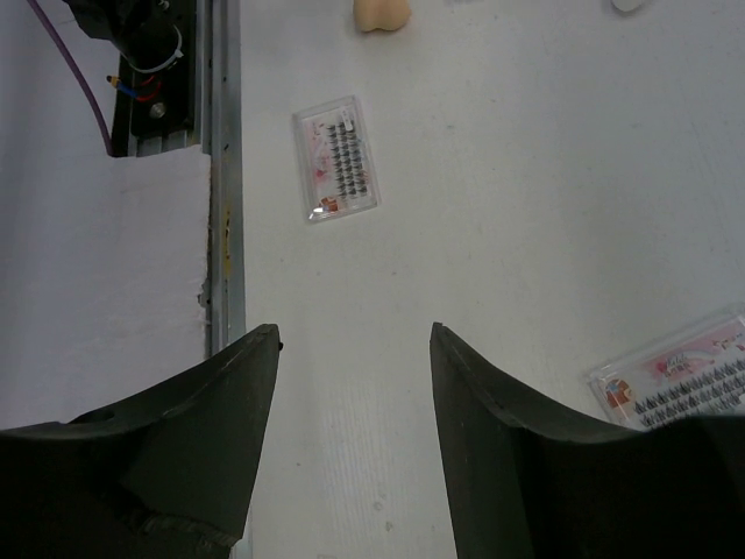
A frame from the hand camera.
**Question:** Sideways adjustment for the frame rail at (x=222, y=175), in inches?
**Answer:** 6 in to the left, more or less.

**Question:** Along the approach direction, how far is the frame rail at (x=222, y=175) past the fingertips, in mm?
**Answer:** That'd be 291 mm.

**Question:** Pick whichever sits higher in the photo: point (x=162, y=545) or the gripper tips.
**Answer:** In the photo, the gripper tips appear higher than point (x=162, y=545).

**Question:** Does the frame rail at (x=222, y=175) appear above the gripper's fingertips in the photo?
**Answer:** Yes.

